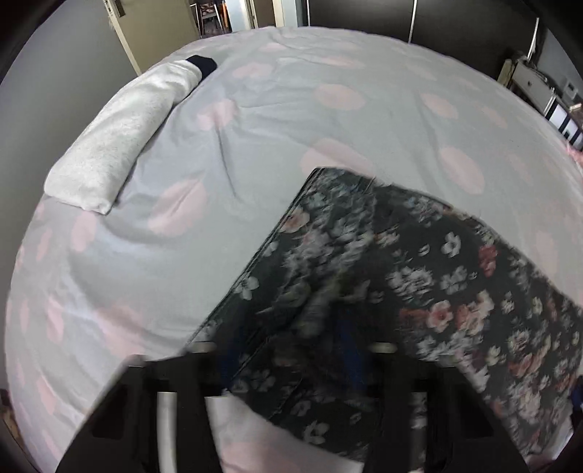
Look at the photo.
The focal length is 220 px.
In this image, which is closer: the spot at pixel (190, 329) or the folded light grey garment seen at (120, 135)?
the spot at pixel (190, 329)
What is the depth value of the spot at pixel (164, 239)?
198 mm
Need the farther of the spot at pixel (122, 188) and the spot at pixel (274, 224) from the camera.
the spot at pixel (122, 188)
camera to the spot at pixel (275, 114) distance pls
238 mm
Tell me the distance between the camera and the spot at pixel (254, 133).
230 mm
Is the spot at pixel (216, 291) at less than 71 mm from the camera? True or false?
false
